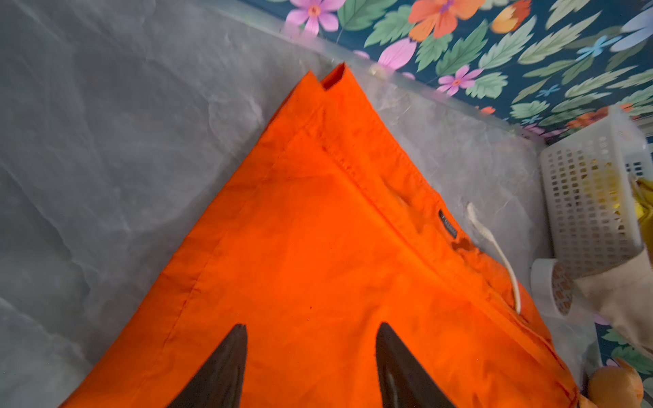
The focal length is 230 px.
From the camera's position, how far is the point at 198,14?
185mm

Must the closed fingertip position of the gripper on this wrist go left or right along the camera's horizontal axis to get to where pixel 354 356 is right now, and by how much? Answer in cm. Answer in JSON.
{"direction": "right", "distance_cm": 3.5}

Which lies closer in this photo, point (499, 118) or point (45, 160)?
point (45, 160)

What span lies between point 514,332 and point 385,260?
178 mm

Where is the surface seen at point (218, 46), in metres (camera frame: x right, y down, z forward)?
(-0.078, -0.124, 0.189)

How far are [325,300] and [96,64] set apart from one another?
0.740ft

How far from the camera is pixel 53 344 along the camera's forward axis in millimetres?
123

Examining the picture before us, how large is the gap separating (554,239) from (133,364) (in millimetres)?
630

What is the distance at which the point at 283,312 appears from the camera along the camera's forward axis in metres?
0.173

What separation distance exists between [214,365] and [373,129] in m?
0.234

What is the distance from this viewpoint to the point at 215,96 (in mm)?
182

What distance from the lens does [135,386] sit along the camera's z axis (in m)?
0.123

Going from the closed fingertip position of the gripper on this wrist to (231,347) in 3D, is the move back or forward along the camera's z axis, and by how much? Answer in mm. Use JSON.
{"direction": "back", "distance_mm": 19}

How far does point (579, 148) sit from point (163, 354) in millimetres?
638

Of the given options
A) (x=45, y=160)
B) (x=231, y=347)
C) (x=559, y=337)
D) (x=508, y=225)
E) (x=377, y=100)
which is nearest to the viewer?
(x=231, y=347)

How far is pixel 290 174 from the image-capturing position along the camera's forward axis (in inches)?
7.48

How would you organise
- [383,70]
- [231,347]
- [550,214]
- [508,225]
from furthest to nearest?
1. [550,214]
2. [508,225]
3. [383,70]
4. [231,347]

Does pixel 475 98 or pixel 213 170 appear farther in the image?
pixel 475 98

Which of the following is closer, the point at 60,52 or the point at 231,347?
the point at 231,347

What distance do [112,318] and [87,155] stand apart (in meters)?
0.094

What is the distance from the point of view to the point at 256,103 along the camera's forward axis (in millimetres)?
197

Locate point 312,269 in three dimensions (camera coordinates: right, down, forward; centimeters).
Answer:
(-0.1, 4.9, 18.8)

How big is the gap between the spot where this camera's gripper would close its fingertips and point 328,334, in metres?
0.104

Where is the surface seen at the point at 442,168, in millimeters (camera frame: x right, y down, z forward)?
(176, -48, 310)

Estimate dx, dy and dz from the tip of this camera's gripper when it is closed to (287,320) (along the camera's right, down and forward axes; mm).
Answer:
(-19, 30, 79)

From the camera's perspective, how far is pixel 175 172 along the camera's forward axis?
0.530 ft

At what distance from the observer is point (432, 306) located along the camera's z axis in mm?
251
